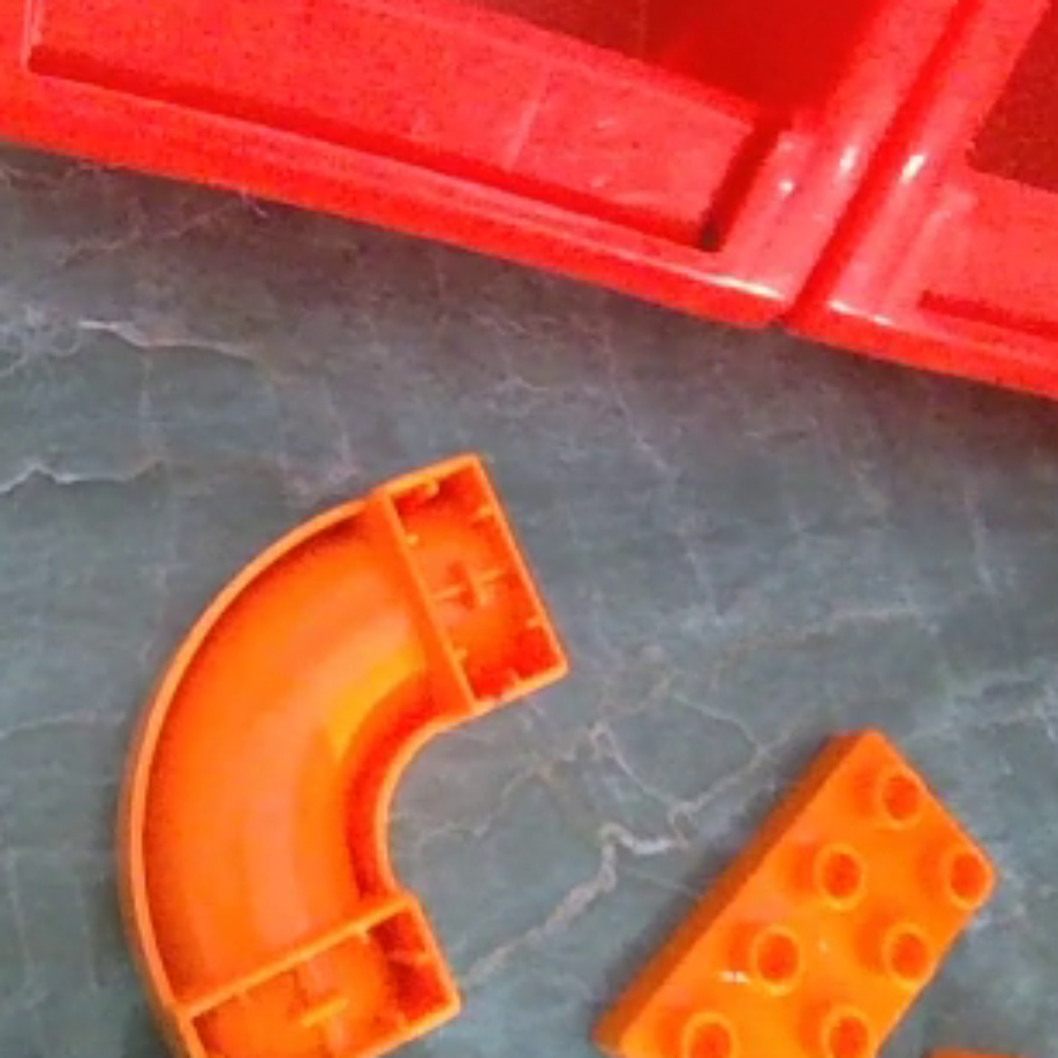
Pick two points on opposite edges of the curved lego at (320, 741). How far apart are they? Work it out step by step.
Actual size ≈ 6.0 cm
Opposite edges: (239, 578), (455, 1011)
Apparent size = √((455 − 239)² + (1011 − 578)²) = 484 px
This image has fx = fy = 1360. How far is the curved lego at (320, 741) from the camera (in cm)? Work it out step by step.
Distance = focal length × actual size ÷ apparent size = 1360 × 6.0 ÷ 484 = 16.9 cm
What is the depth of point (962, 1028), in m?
0.213
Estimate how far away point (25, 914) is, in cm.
16.6
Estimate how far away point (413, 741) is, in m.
0.175
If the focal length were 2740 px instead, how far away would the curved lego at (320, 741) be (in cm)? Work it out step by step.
Distance = focal length × actual size ÷ apparent size = 2740 × 6.0 ÷ 484 = 34.0 cm
